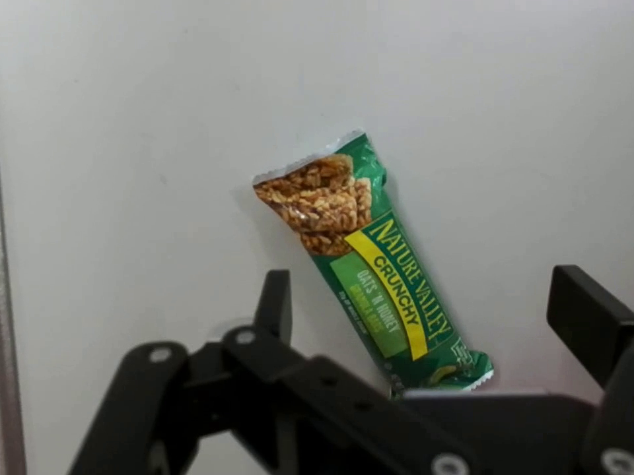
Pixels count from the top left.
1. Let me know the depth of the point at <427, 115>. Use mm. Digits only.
219
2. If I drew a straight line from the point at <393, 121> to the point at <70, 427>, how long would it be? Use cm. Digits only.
21
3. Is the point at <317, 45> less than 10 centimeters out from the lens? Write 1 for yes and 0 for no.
0
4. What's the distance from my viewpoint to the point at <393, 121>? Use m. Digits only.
0.22
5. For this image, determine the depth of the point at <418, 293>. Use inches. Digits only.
8
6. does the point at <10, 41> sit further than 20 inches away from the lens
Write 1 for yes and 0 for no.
0
